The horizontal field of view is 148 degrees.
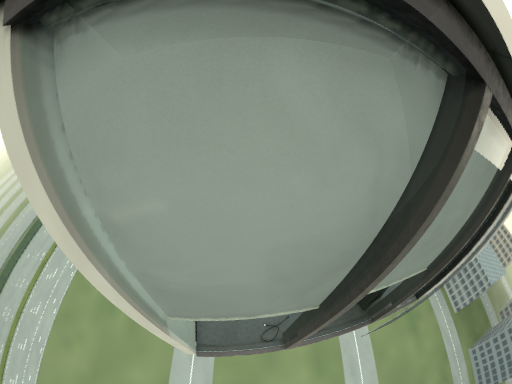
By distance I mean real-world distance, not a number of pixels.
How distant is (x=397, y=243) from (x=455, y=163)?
1.163ft

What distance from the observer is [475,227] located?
2.767 ft

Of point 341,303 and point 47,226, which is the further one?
point 341,303

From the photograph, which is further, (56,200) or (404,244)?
(404,244)

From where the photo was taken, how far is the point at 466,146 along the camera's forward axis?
0.983ft

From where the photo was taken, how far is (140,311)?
2.136 ft

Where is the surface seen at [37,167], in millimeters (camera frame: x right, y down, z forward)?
(-435, -49, 217)

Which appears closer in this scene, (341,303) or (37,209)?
(37,209)

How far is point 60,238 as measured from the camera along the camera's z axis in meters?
0.33

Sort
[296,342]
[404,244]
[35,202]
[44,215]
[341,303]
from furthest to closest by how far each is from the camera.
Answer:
[296,342], [341,303], [404,244], [44,215], [35,202]

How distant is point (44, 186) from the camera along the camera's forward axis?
0.24 meters

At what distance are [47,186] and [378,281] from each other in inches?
45.29

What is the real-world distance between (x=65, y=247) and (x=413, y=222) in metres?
1.06

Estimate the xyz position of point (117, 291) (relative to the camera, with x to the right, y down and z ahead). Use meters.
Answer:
(-0.482, 0.346, 0.509)

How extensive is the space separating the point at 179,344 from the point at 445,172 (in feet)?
6.05

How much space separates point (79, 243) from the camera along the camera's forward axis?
0.36 m

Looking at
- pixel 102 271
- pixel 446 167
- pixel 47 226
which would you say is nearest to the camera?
pixel 47 226

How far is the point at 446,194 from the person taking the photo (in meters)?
0.40

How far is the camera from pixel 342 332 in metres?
1.87

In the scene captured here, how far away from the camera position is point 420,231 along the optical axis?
49.3 cm

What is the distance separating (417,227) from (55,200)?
100.1 centimetres

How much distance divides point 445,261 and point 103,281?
90.78 inches

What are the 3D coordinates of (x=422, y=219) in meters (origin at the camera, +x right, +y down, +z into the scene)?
(0.531, 0.088, 0.470)
